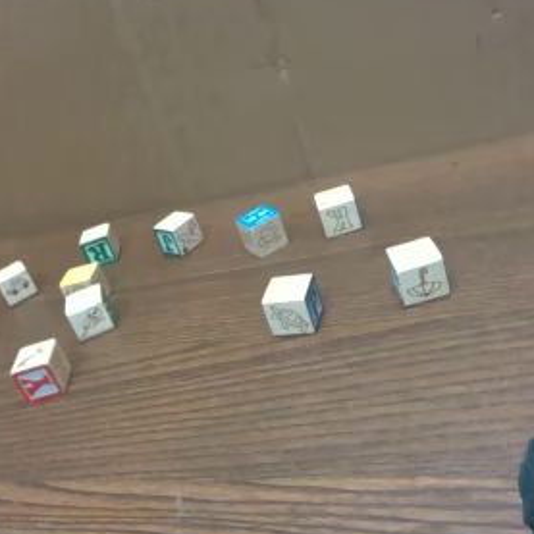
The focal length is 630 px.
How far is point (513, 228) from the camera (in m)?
0.442
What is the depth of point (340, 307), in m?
0.430
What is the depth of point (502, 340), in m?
0.351
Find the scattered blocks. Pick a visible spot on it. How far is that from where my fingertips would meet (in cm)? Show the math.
Where the fingertips would meet: pixel (222, 458), depth ≈ 9.5 cm
Scattered blocks: pixel (288, 303), depth ≈ 40.8 cm
Forward = object depth - fingertip depth = 40.8 - 9.5 = 31.3 cm
Right of the fingertips ≈ 4.2 cm
Down from the fingertips ≈ 1.4 cm
Total distance = √(forward² + right² + down²) = √(31.3² + 4.2² + 1.4²) = 31.6 cm
